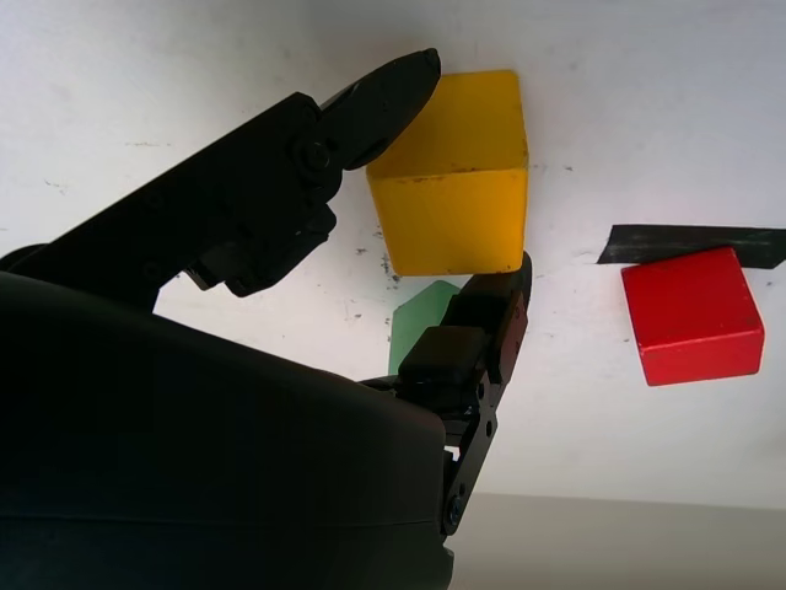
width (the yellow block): 5cm
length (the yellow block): 7cm
